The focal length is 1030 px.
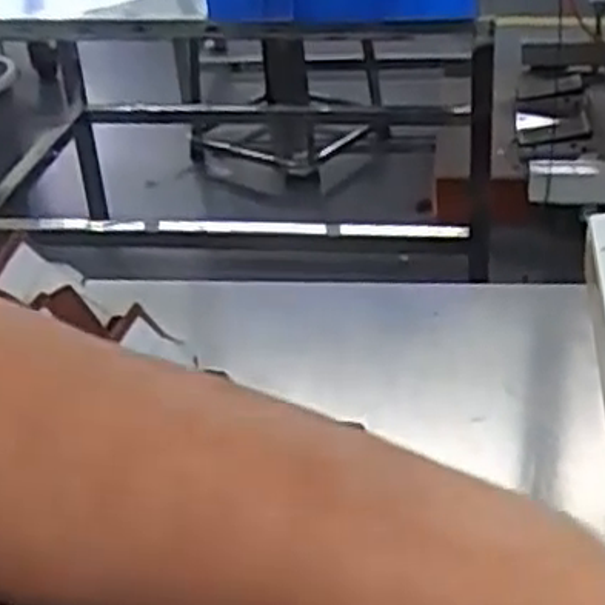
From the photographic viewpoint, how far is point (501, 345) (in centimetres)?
98.4

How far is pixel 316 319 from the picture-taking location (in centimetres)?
103.6

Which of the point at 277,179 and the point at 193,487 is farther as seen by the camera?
the point at 277,179

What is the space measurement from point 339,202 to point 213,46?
55.8 cm

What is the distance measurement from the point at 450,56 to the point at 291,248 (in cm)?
101.5

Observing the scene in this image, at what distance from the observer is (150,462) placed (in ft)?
0.94

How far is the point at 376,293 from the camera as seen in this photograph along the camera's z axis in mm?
1006

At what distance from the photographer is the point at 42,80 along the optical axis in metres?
2.80

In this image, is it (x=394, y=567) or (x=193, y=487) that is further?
(x=193, y=487)

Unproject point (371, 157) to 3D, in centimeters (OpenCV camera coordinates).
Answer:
(15.1, -31.4, 221.8)

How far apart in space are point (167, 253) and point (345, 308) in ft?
2.22

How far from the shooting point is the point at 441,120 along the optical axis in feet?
6.20

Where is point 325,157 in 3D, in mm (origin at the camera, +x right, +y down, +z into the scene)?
(51, -318, 2253)

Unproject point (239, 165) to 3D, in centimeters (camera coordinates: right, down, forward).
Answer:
(-14.7, -32.2, 242.3)

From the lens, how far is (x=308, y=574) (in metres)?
0.27

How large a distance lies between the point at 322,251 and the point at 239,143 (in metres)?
0.81

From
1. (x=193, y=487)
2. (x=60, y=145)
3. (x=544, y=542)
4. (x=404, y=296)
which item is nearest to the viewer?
(x=544, y=542)

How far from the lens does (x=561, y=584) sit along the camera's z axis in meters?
0.24

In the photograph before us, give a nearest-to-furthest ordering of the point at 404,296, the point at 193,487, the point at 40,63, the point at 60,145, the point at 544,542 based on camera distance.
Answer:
the point at 544,542 → the point at 193,487 → the point at 404,296 → the point at 60,145 → the point at 40,63

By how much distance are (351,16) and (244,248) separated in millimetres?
439

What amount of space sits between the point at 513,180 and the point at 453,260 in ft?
1.71

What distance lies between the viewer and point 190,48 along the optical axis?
2596mm

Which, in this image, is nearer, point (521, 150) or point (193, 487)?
point (193, 487)
